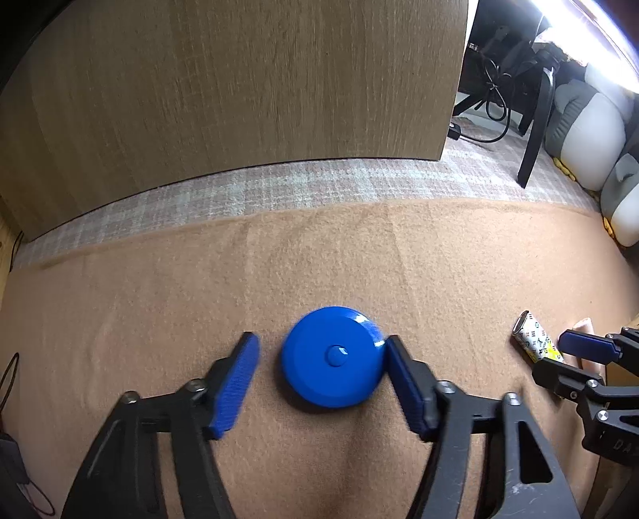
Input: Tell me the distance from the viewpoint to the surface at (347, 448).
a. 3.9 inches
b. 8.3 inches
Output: a
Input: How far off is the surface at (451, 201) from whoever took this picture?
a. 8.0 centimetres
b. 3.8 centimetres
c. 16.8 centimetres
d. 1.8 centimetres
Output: c
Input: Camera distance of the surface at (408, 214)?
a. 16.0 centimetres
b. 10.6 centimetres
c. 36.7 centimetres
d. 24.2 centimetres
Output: a
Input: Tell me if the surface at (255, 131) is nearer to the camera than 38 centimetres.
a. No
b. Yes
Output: b
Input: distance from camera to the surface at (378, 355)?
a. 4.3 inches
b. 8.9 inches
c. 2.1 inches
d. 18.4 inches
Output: a
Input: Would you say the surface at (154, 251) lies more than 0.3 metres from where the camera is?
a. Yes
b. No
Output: b
